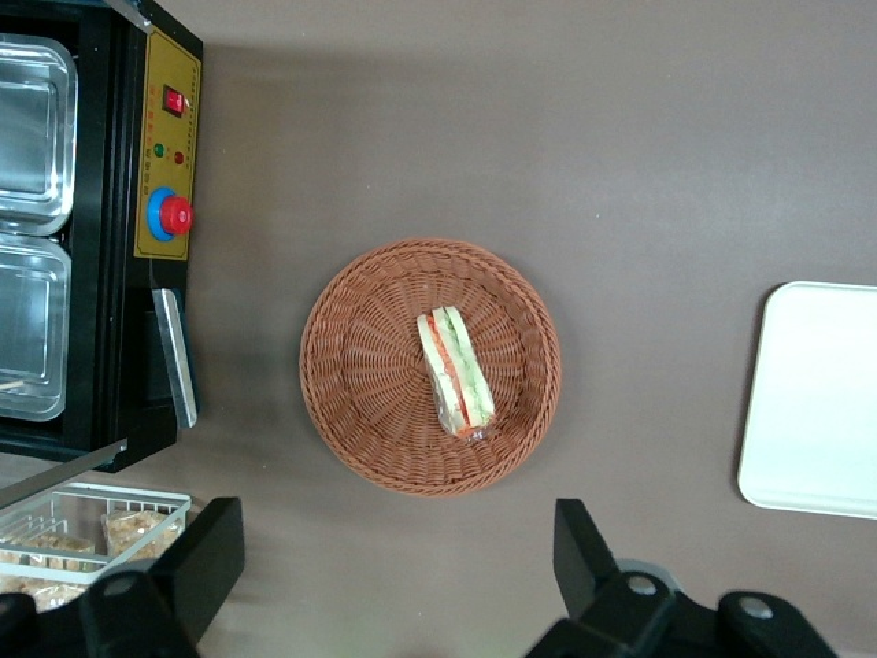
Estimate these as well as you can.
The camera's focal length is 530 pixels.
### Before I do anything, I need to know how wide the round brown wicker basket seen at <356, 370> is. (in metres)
0.291 m

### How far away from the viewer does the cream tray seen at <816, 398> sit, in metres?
0.600 m

